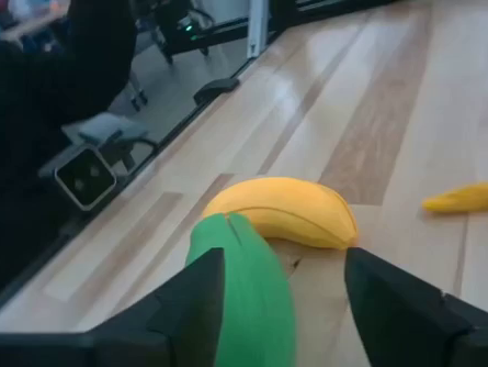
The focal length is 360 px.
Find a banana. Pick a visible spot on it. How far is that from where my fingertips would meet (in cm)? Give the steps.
Where the fingertips would meet: pixel (287, 261), depth ≈ 10.9 cm
Banana: pixel (284, 212), depth ≈ 18.6 cm
Ahead = object depth − fingertip depth = 18.6 − 10.9 = 7.7 cm
Right of the fingertips ≈ 0.6 cm
Down from the fingertips ≈ -1.2 cm
Straight-line distance = √(ahead² + right² + down²) = √(7.7² + 0.6² + (-1.2)²) = 7.8 cm
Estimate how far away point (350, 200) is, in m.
0.214
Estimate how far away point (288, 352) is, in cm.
13.5
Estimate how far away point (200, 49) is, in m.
0.666
